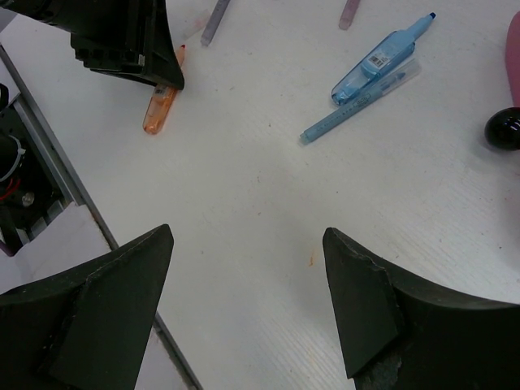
For the orange-capped highlighter @ (x=163, y=97), what's the left/right correction for the gripper in metres? No need to be exact. Format: JSON Use signs: + is right.
=> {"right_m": -0.10}
what sideways move puts the gripper in line with the purple pen @ (x=349, y=16) in metres? No need to be exact. Format: JSON Use signs: + is right.
=> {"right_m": 0.09}
What is the forward (approach-axis) distance from the jaw tips to the orange-capped highlighter @ (x=163, y=97) in metres? No need to be exact. Format: JSON
=> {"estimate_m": 0.23}
remaining gripper advance to the purple pen @ (x=349, y=16) in metres? No need to be exact. Format: JSON
=> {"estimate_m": 0.26}
